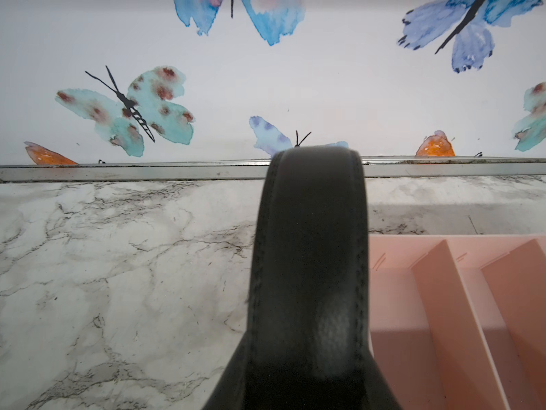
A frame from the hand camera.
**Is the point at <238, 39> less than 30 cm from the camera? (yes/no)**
Yes

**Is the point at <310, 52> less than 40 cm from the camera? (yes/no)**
Yes

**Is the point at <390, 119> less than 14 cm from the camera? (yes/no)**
No

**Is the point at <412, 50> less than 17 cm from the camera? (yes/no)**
No

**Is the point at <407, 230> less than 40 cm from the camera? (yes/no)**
Yes

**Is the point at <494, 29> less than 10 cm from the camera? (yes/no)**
No

